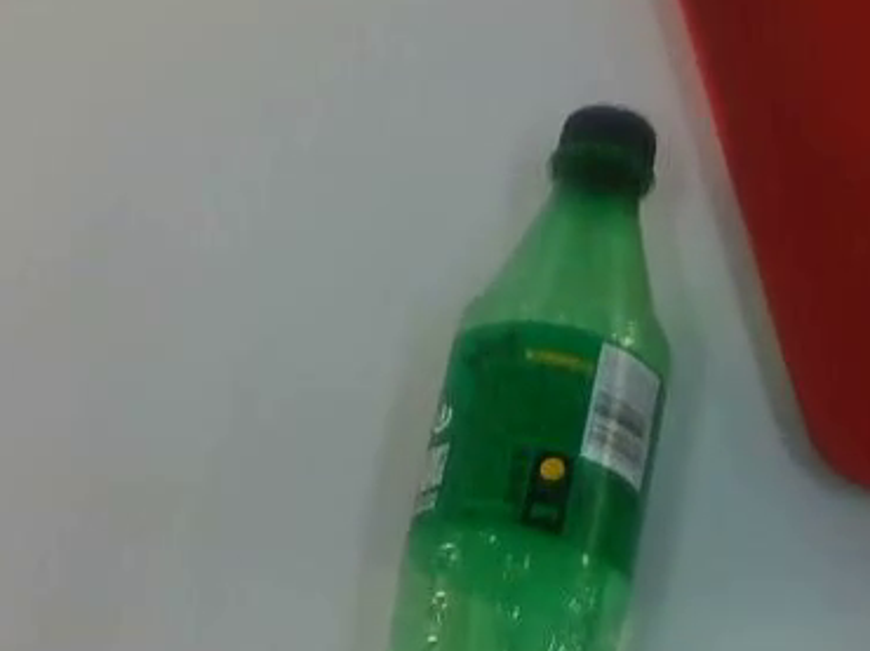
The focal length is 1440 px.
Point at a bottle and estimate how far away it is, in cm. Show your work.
Position in the image: (511, 605)
Edge pixels: (417, 508), (634, 545)
Size in pixels = √((634 − 417)² + (545 − 508)²) = 220 px
Real size ≈ 5.7 cm
Depth = focal length × real size ÷ size in pixels = 1440 × 5.7 ÷ 220 = 37.3 cm
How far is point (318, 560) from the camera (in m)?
0.414
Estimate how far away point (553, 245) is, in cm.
40.9
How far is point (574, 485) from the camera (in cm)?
36.2
